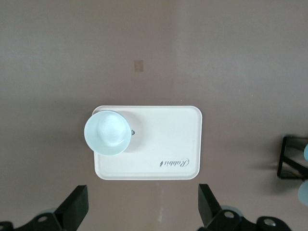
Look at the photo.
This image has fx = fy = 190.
Prompt: will need to grip the white bowl near (108, 132), how wide is it
(in centimetres)
Response: 12.0 cm.

Prompt: Could you estimate how far the white bowl near (108, 132) is from the camera, in centimetres?
Response: 51.2 cm.

Prompt: need distance the cream tray near (159, 144) to the white bowl near (108, 132)
(in centimetres)
Response: 14.5 cm.

